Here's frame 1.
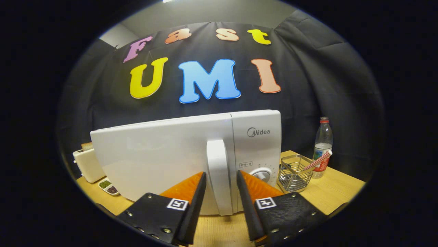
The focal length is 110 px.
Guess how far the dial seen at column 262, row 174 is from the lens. ~133 mm
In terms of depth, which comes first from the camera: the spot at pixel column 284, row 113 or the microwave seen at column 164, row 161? the microwave seen at column 164, row 161
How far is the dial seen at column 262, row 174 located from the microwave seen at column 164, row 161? ~133 mm
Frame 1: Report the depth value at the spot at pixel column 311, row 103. ~582 mm
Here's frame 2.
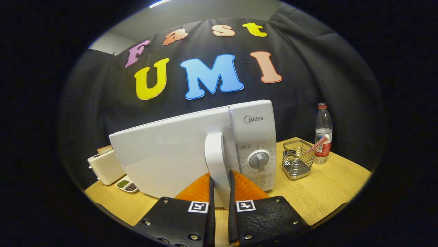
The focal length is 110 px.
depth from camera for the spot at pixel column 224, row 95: ~596 mm
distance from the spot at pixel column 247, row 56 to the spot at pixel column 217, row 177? ~760 mm
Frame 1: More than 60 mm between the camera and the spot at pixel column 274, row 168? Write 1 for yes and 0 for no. 1
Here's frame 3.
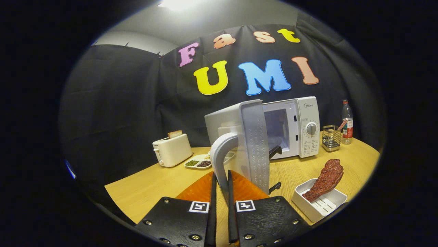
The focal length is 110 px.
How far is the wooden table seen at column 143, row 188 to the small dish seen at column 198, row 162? ~316 mm
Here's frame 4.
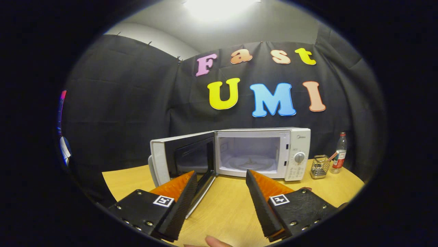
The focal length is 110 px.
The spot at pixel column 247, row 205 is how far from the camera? ~244 mm
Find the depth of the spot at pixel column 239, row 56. ~897 mm
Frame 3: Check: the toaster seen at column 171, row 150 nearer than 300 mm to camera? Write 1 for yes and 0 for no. 0
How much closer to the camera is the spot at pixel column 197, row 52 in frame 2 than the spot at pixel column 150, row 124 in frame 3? 304 mm
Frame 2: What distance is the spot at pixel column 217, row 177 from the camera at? ~119 mm
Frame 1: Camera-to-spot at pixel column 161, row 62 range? ~527 mm
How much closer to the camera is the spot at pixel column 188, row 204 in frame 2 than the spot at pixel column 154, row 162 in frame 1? 69 mm
